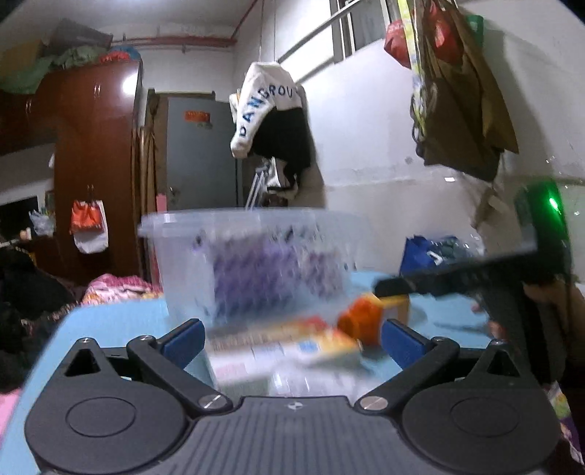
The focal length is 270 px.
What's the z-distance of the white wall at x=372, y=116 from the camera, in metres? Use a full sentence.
The distance from the camera to the white wall at x=372, y=116 is 1.045 metres.
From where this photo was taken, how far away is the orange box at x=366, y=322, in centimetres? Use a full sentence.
In camera coordinates, the orange box at x=366, y=322 has a depth of 24.4 centimetres.
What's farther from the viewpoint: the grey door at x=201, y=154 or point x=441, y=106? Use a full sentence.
Checking the grey door at x=201, y=154 against point x=441, y=106, the farther from the camera turns out to be the grey door at x=201, y=154.
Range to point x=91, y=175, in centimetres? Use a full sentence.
The z-distance from the camera to point x=91, y=175 is 179.4 centimetres.
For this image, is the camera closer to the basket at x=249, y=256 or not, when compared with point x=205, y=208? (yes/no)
yes
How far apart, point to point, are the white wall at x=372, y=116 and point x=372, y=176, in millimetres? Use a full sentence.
The distance separating the white wall at x=372, y=116 and point x=372, y=176 is roughly 279 millimetres.
